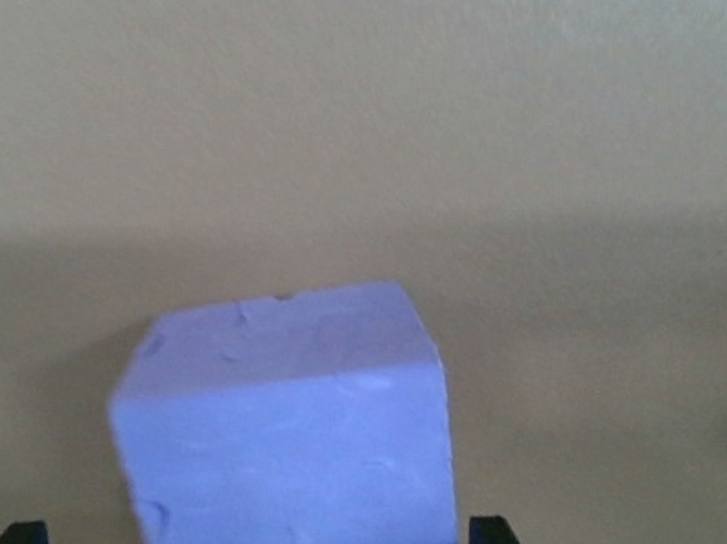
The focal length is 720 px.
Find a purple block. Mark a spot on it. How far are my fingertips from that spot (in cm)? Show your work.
Where the fingertips would meet: pixel (262, 528), depth: about 16.4 cm
Purple block: pixel (278, 421), depth: about 13.2 cm
Ahead = object depth - fingertip depth = 13.2 - 16.4 = -3.2 cm
Right of the fingertips: about 0.5 cm
Down from the fingertips: about -3.2 cm
Distance = sqrt(ahead^2 + right^2 + down^2) = sqrt((-3.2)^2 + 0.5^2 + (-3.2)^2) = 4.6 cm
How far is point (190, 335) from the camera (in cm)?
16.3
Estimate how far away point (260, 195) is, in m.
0.177
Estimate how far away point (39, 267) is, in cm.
18.0
